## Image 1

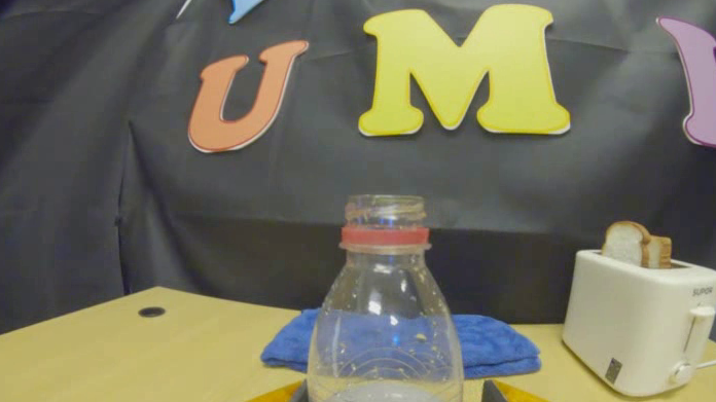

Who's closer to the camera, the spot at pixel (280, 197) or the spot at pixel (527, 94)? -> spot at pixel (527, 94)
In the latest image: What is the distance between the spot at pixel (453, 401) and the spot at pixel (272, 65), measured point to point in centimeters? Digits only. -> 83.1
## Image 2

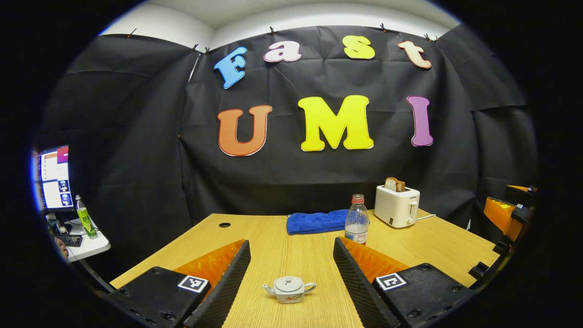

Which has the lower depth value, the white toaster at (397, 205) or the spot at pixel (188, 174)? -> white toaster at (397, 205)
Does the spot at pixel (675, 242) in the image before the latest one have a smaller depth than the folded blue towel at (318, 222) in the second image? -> yep
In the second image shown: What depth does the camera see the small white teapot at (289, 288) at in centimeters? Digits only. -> 20.2
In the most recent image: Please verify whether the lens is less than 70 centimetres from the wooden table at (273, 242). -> yep
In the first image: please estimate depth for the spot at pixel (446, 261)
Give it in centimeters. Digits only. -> 52.5
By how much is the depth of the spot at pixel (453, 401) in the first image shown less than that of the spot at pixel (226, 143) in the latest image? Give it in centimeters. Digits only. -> 72.7
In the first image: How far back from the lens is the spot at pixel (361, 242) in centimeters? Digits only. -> 11.5
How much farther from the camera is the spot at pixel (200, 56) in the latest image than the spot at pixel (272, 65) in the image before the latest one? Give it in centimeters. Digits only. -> 15.6
